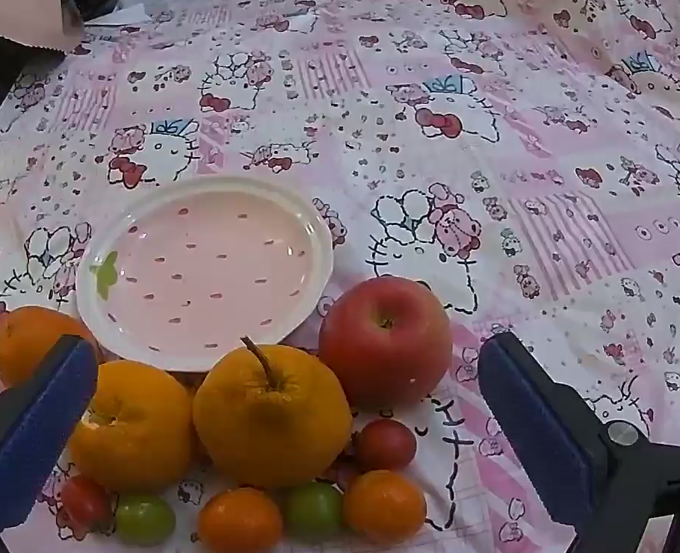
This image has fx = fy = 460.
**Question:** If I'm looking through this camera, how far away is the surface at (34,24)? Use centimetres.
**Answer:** 47.0 cm.

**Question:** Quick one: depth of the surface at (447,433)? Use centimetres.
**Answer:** It's about 26.9 cm away.

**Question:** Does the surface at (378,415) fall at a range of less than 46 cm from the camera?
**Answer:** yes

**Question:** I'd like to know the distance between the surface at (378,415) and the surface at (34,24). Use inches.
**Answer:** My estimate is 25.7 in.

